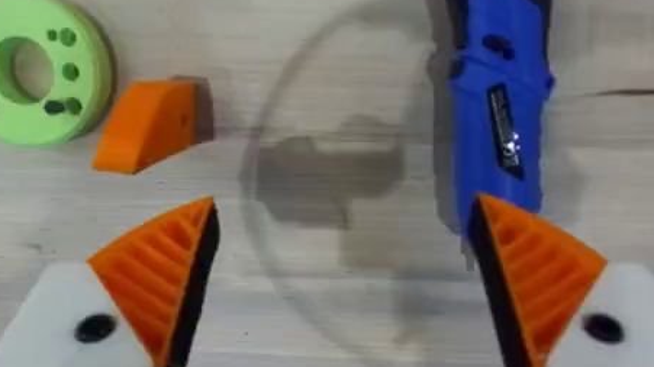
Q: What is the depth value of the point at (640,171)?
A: 316 millimetres
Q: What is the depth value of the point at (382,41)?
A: 309 millimetres
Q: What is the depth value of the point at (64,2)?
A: 309 millimetres
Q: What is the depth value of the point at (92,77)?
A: 303 millimetres
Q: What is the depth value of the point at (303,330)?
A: 352 millimetres
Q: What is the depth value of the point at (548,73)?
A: 277 millimetres
